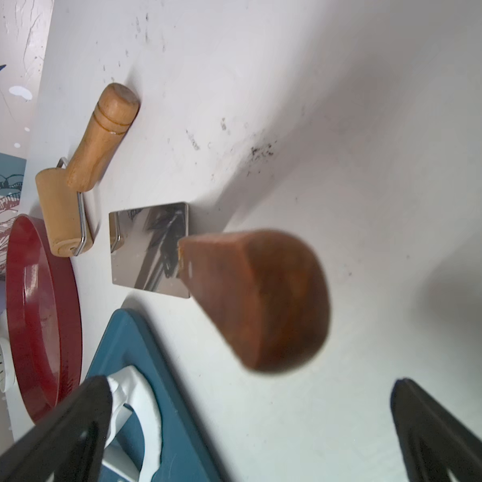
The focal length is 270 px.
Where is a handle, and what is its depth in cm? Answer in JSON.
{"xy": [115, 111], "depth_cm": 23.0}
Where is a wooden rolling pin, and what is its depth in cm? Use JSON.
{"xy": [56, 215], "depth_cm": 30.0}
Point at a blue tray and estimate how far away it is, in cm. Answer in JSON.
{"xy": [129, 345], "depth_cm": 26.7}
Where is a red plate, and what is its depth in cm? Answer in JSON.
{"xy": [43, 300], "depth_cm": 44.4}
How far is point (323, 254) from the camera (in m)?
0.142
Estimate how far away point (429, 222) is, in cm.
11.2
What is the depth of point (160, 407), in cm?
23.6
